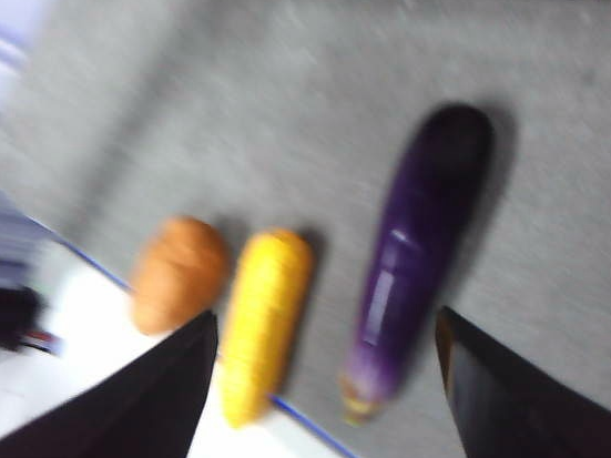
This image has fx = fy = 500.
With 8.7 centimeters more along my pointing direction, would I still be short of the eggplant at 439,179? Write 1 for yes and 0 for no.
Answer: 1
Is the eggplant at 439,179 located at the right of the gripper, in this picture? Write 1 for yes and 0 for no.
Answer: 1
